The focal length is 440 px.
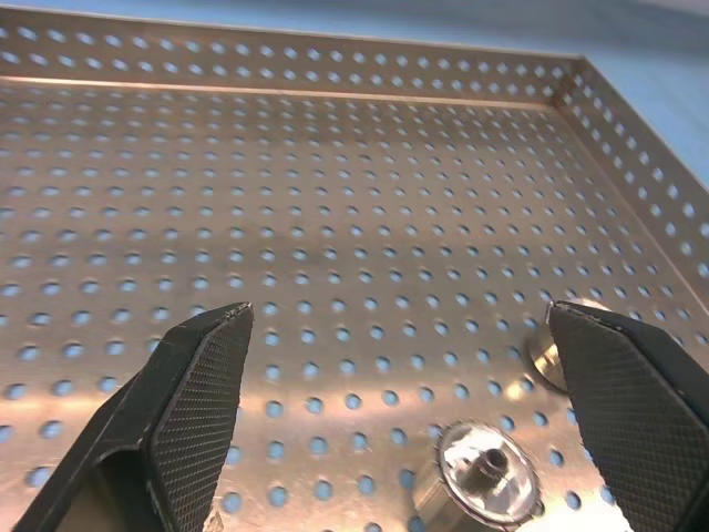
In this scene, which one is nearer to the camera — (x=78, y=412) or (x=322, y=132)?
(x=78, y=412)

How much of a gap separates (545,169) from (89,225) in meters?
0.294

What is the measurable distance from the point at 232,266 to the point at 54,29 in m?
0.195

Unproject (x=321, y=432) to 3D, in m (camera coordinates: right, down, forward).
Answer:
(-0.011, 0.066, 0.172)

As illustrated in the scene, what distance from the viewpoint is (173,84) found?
0.302 metres

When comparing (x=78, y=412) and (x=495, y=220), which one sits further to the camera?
(x=495, y=220)

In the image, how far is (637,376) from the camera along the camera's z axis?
7.2cm

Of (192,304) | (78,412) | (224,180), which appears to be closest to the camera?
(78,412)

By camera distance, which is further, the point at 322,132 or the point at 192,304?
the point at 322,132

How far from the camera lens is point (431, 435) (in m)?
0.181

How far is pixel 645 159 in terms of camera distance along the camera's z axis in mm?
294

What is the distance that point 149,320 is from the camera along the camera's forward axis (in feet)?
0.634

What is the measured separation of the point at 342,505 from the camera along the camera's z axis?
0.157 meters

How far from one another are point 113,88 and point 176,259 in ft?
0.518

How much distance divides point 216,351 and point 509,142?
0.304m

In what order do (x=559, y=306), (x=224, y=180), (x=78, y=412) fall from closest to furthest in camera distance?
(x=559, y=306)
(x=78, y=412)
(x=224, y=180)

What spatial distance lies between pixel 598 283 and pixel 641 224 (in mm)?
75

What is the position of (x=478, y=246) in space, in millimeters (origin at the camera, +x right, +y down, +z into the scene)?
(76, -11, 255)

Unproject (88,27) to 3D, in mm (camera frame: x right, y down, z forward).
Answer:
(-162, -148, 267)

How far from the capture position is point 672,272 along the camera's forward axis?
26.8cm

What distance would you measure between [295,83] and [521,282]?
21.1 cm

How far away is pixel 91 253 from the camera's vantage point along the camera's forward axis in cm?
21.1

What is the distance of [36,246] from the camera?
209 millimetres
